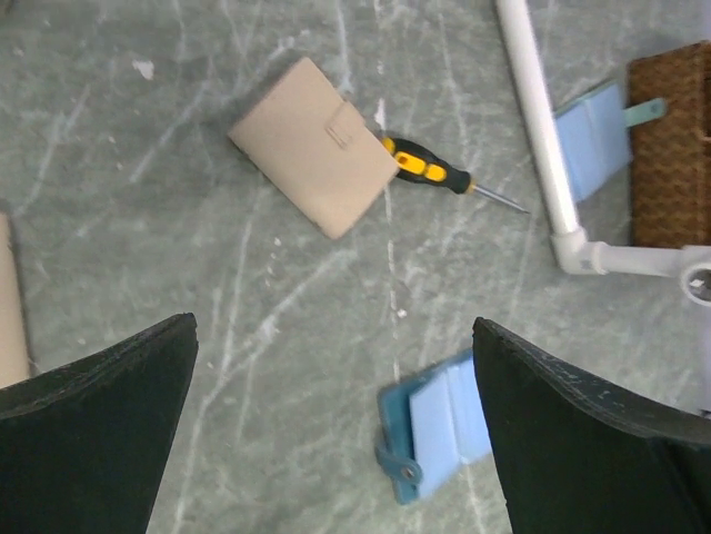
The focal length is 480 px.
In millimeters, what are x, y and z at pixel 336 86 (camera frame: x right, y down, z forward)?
(-15, -137, 364)

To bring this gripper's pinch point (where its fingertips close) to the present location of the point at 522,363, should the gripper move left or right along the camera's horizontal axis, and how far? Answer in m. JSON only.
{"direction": "right", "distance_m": 0.044}

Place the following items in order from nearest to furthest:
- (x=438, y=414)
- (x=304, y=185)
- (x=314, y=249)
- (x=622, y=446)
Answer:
1. (x=622, y=446)
2. (x=304, y=185)
3. (x=314, y=249)
4. (x=438, y=414)

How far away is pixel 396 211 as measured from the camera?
40.0 centimetres

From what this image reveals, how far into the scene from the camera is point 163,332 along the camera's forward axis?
12.5 cm

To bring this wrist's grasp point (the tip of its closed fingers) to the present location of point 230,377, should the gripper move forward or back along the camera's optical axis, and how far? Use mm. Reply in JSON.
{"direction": "forward", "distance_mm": 177}

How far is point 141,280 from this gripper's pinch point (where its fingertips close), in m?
0.190

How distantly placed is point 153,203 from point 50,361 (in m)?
0.108

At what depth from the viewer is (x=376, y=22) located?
1.256 feet

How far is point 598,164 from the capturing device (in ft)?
1.789

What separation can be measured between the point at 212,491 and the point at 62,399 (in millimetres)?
276

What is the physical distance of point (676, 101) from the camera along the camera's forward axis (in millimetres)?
549

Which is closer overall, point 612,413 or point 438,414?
point 612,413

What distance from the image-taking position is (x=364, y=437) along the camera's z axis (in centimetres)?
39.1

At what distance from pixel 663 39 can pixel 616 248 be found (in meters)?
0.371

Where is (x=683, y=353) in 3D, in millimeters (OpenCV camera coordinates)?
(490, 129, 712)

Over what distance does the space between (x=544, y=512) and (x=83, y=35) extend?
31.8cm

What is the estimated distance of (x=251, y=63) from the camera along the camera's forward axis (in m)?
0.327

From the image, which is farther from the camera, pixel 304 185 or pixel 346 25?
pixel 346 25

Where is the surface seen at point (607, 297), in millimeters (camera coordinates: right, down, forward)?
(308, 37, 587)

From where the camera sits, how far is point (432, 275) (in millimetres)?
426

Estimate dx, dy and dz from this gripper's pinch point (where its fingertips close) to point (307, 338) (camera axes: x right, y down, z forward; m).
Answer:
(-0.029, 0.035, 0.209)

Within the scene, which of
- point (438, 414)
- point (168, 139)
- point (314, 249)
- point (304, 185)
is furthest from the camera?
point (438, 414)

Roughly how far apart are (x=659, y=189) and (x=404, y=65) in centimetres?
37.8

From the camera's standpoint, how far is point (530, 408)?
3.95 inches

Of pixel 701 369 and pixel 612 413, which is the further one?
pixel 701 369

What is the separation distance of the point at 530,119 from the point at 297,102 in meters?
0.263
